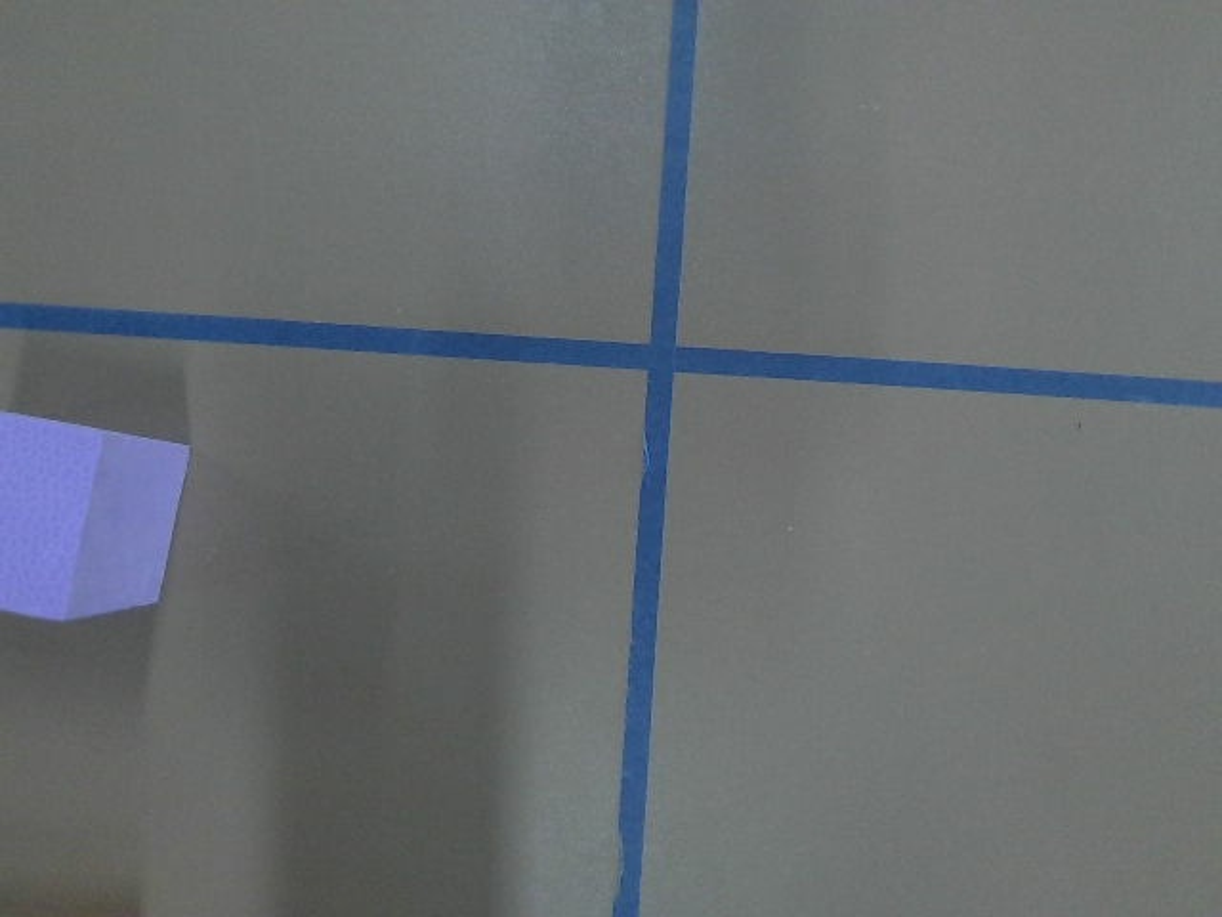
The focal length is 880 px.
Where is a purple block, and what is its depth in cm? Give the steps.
Position in the image: (90, 495)
Edge pixels: (62, 619), (95, 429)
Apparent span = √((95 - 62)² + (619 - 429)²) = 193 px
Actual span ≈ 6.0 cm
Distance = focal length · actual span / apparent span = 880 · 6.0 / 193 = 27.4 cm
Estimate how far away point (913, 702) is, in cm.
33.9
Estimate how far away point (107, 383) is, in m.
0.338
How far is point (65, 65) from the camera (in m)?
0.342
